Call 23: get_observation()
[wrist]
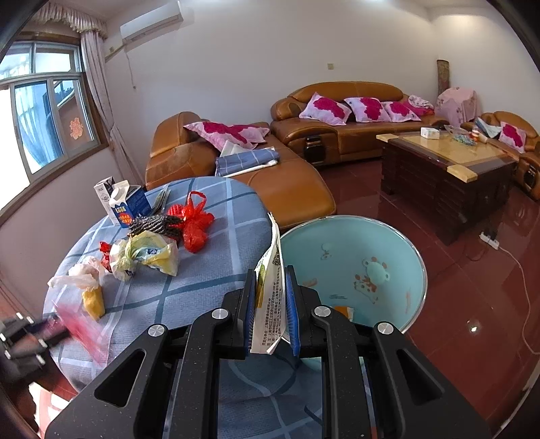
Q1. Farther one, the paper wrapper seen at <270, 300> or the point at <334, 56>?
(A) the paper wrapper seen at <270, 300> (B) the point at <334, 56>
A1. (B) the point at <334, 56>

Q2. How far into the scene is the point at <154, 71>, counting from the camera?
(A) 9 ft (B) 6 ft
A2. (B) 6 ft

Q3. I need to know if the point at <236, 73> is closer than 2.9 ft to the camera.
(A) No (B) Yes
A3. (A) No

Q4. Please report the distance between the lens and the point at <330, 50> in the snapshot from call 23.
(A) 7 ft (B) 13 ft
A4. (A) 7 ft

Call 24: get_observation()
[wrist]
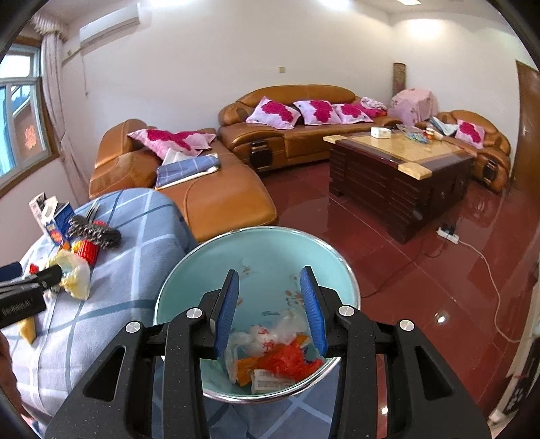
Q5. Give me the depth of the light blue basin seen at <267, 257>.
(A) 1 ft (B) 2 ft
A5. (A) 1 ft

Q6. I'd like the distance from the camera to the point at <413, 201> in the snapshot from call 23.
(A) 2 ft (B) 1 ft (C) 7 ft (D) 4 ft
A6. (D) 4 ft

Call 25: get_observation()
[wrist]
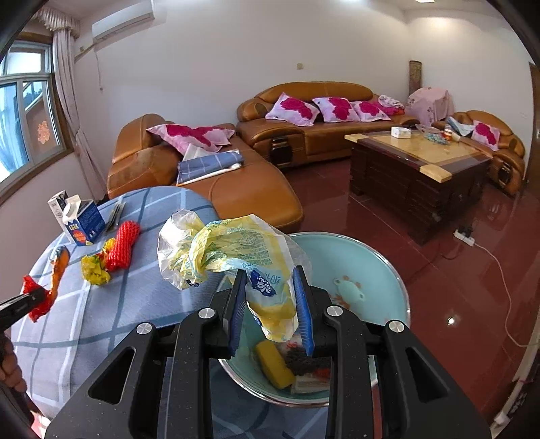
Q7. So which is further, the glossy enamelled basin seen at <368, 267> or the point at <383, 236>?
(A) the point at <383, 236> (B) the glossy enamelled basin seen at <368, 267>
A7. (A) the point at <383, 236>

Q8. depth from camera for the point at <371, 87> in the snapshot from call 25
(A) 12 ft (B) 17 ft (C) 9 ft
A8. (C) 9 ft

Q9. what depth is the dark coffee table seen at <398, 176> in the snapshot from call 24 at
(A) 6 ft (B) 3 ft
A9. (B) 3 ft

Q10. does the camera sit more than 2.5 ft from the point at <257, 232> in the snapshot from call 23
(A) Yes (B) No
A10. (B) No

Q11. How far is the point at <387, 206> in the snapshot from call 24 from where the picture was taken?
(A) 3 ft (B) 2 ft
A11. (A) 3 ft

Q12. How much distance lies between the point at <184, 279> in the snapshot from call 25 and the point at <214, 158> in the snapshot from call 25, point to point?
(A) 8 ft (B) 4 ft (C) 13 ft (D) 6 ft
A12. (B) 4 ft

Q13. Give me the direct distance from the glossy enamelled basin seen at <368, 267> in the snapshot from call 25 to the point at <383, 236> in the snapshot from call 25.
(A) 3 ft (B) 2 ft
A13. (A) 3 ft

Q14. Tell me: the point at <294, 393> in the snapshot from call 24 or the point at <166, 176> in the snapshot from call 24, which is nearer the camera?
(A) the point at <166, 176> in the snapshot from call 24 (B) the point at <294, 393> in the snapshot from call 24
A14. (B) the point at <294, 393> in the snapshot from call 24

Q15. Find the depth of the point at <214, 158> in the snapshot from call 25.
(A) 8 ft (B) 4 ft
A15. (B) 4 ft

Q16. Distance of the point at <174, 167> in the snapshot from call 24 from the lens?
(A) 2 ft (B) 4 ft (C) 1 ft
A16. (B) 4 ft

